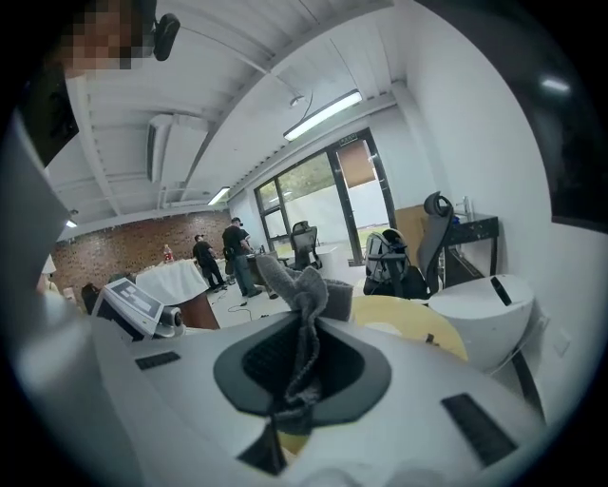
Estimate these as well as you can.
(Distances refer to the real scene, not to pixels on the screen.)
The estimated distance from the spot at pixel (300, 337) to the spot at pixel (226, 292) is 3.6 m.
The estimated depth of the grey cloth at pixel (303, 293) from the camera is 0.1 m.
The distance between the lens and the spot at pixel (207, 185) is 3.2 m.
In terms of distance to the camera, between the spot at pixel (313, 233) and the spot at pixel (300, 337) the larger belongs to the spot at pixel (313, 233).
The segment joining the grey cloth at pixel (303, 293) and the spot at pixel (313, 233) has a length of 2.0 m.
The distance between the lens and the spot at pixel (416, 196) is 1.8 m.
Subtracting the depth of the spot at pixel (277, 147) from that of the spot at pixel (297, 169) gives 0.4 m.
The depth at the spot at pixel (226, 292) is 3.0 m.
